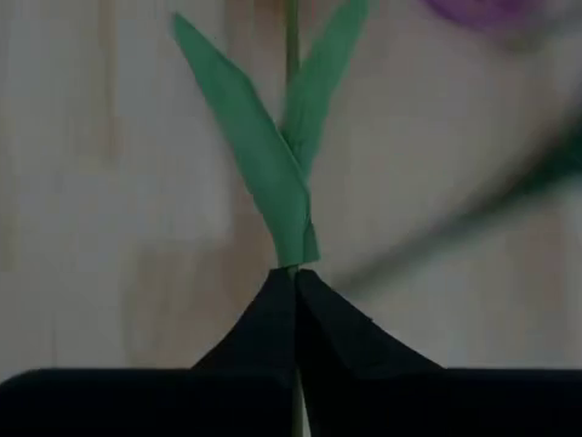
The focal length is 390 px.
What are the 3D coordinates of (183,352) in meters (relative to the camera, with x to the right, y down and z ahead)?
(-0.043, 0.053, 0.154)

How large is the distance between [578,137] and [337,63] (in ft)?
0.34

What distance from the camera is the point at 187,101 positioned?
0.514 feet

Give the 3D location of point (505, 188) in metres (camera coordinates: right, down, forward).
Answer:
(0.086, -0.012, 0.168)

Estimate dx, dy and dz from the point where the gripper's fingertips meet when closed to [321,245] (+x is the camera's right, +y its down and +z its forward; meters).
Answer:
(0.011, -0.008, 0.051)

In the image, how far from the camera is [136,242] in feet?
0.50

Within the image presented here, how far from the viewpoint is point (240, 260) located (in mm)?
157

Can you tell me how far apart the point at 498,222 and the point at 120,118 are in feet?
0.52

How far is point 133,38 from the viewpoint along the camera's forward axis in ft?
0.51

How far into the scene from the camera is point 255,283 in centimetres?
15.7

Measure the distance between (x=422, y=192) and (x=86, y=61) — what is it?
5.77 inches

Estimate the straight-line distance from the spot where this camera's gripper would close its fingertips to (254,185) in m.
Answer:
0.06

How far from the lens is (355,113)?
163 millimetres

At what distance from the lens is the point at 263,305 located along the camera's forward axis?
8.2 centimetres

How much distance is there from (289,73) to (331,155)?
0.123 feet

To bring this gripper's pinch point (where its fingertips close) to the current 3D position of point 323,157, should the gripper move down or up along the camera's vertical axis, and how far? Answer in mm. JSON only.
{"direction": "up", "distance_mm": 44}

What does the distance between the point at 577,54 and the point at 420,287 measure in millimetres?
116

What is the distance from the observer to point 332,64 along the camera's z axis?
0.532 feet

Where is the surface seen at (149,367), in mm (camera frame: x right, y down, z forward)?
(-56, 59, 152)

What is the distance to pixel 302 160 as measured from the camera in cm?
16.0

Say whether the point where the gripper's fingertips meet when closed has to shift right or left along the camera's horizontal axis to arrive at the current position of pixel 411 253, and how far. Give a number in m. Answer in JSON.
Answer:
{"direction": "right", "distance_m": 0.047}

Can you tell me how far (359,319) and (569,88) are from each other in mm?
156
